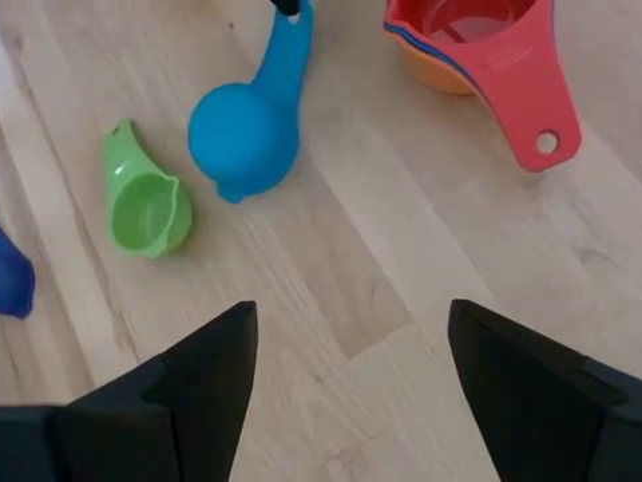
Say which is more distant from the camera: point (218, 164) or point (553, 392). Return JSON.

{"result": "point (218, 164)"}

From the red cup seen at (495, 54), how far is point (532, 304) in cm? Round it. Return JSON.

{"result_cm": 13}

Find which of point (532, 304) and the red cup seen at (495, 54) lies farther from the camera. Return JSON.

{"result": "point (532, 304)"}

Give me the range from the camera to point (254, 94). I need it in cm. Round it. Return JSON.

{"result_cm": 27}

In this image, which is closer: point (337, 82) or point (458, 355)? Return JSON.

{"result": "point (458, 355)"}

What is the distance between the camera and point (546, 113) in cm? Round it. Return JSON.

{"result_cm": 21}

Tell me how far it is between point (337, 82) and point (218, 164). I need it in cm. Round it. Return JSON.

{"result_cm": 10}

